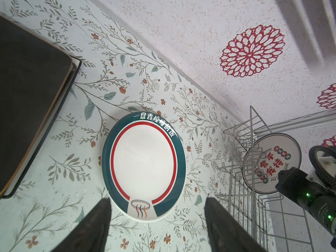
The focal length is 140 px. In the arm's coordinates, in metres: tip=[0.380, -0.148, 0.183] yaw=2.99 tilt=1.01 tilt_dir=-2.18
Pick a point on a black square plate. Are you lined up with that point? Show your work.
Black square plate: pixel (11, 109)
Spot straight below the gripper: (91, 195)
Offset right in the image ~ -0.116 m
Offset up in the image ~ 0.093 m
Image right, in the arm's axes = (cos(yaw), sin(yaw)) = (cos(2.99), sin(2.99)) = (-0.989, 0.151)
Image up, in the arm's axes = (-sin(yaw), cos(yaw)) = (-0.151, -0.989)
Move = offset right * image right + offset up * image up = -0.116 * (-0.989, 0.151) + 0.093 * (-0.151, -0.989) = (0.101, -0.109) m
Goal = tip + move = (0.380, -0.148) + (0.101, -0.109) = (0.481, -0.257) m
Length of the move = sqrt(0.101**2 + (-0.109)**2) = 0.149 m
Lined up (within 0.02 m)? 0.149 >= 0.02, so no
